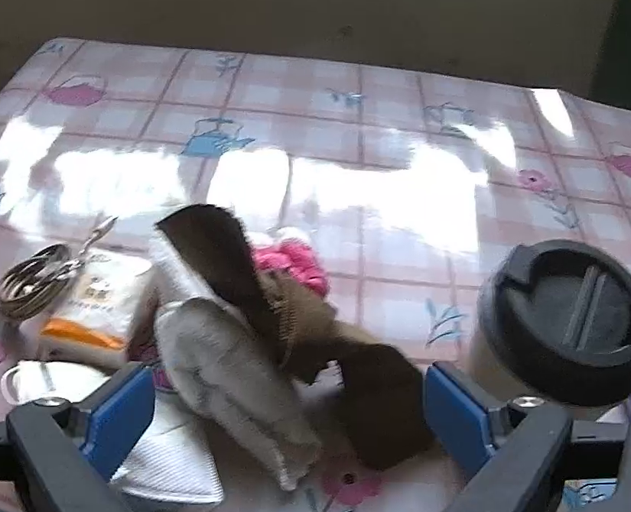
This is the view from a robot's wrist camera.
So how far away from us is pixel 566,440 in this picture? Roughly is fine. 86 millimeters
So how far away from us is pixel 187,34 in this picture? Roughly is fine. 1040 millimeters
So how far away from us is pixel 137,468 in this picture? Roughly is fine. 222 millimeters
So how far away from us is pixel 574,51 in this picture? Roughly is fine. 1117 millimeters
So how far away from us is pixel 453,221 in this picture? Roughly is fine. 414 millimeters
